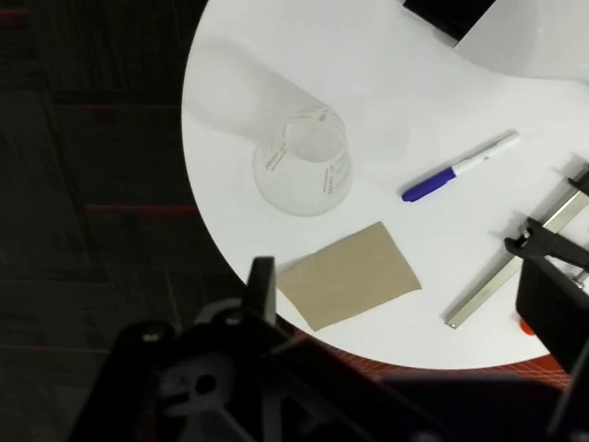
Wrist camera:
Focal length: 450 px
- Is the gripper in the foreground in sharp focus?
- No, it's blurry
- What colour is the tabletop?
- The tabletop is white.
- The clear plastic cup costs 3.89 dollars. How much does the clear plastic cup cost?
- 3.89 dollars
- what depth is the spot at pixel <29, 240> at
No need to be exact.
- around 1.48 meters
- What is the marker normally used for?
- It is used for writing or drawing.
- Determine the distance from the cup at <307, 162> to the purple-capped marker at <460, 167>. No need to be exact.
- around 0.17 meters
